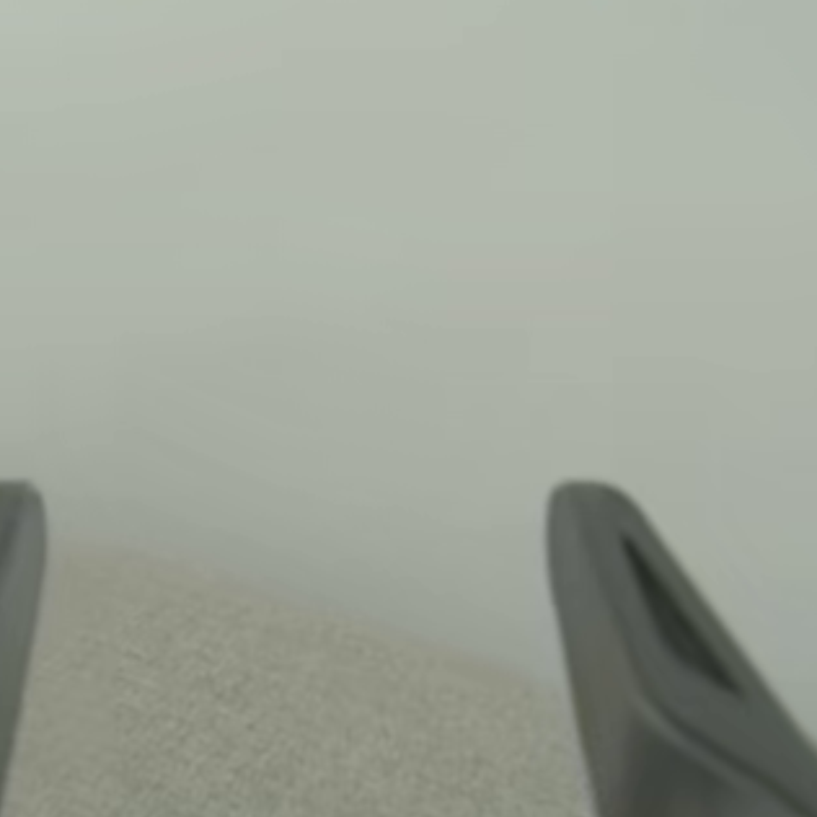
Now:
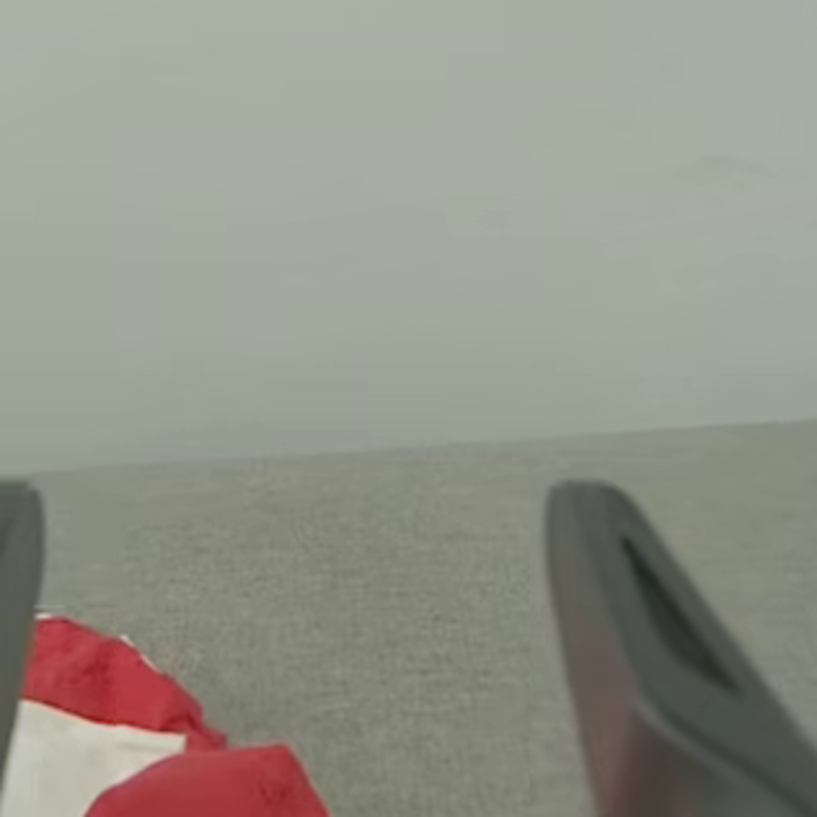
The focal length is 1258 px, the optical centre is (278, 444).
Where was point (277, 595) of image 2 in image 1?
out of view
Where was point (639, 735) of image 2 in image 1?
on the gripper
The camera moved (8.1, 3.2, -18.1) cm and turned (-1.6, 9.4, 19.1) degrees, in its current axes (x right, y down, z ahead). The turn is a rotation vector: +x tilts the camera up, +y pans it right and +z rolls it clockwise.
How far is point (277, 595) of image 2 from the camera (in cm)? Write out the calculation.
In image 1: out of view, so can't triangulate
Estimated depth: about 40.6 cm
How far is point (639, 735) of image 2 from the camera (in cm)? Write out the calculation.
In image 1: it moves with the camera, so can't triangulate
Estimated depth: about 8.2 cm
